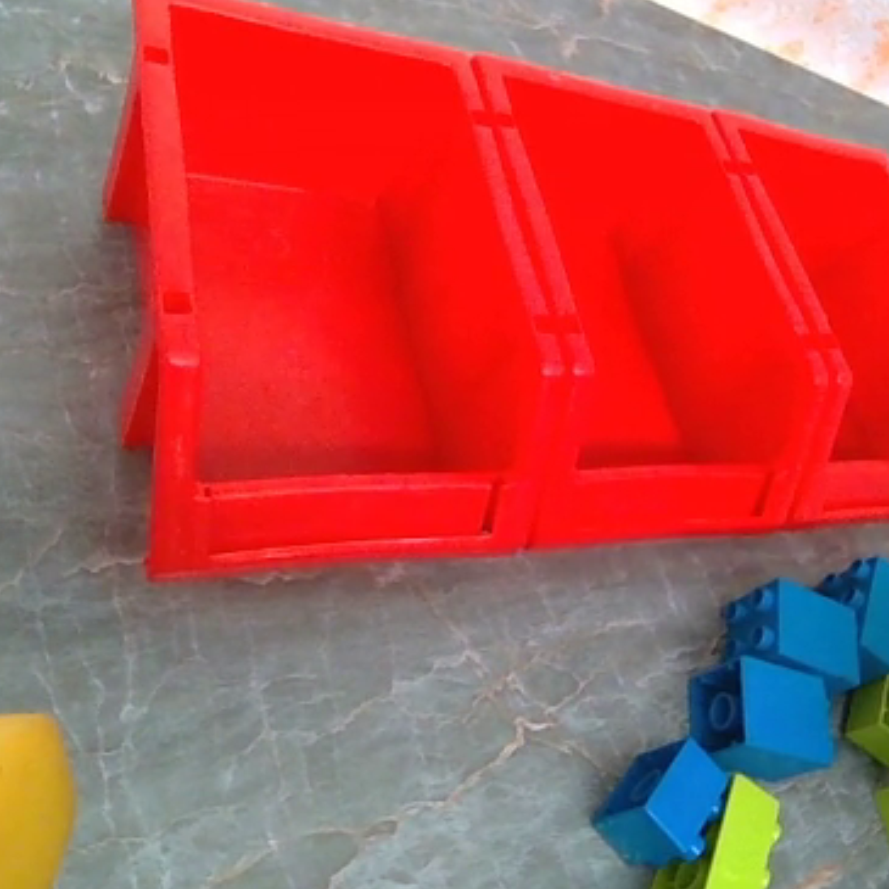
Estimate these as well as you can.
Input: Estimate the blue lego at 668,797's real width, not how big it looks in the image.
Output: roughly 33 millimeters
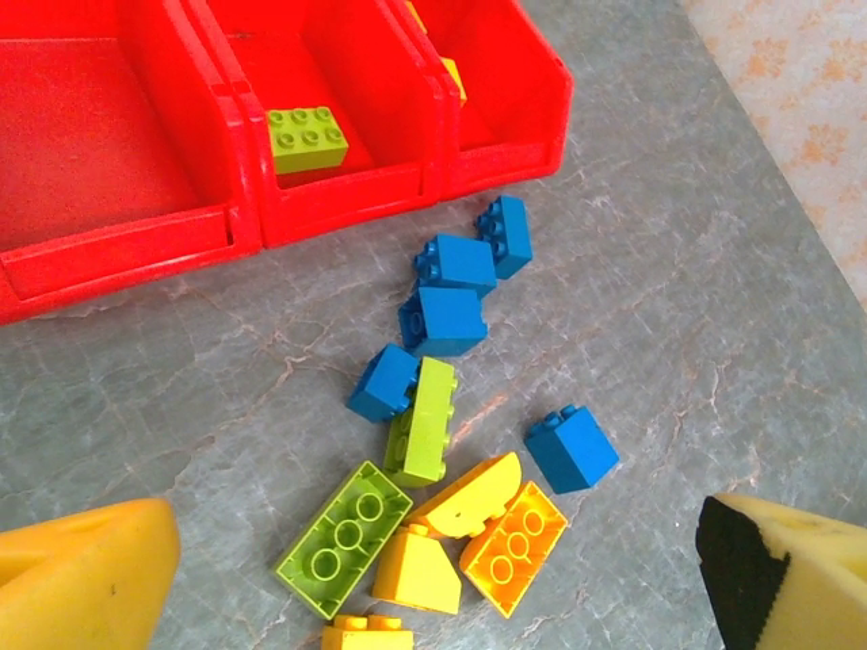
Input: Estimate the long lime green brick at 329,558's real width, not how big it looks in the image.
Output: roughly 32 millimeters
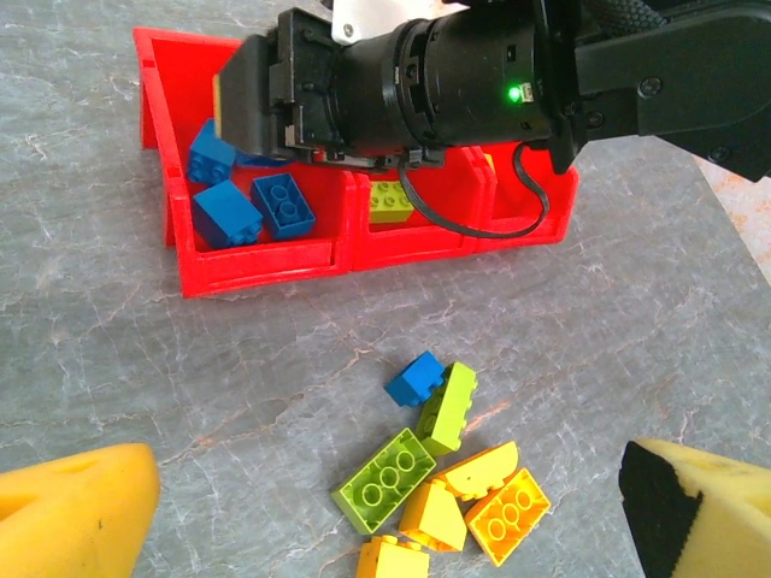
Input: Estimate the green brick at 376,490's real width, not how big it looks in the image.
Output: roughly 32 millimeters
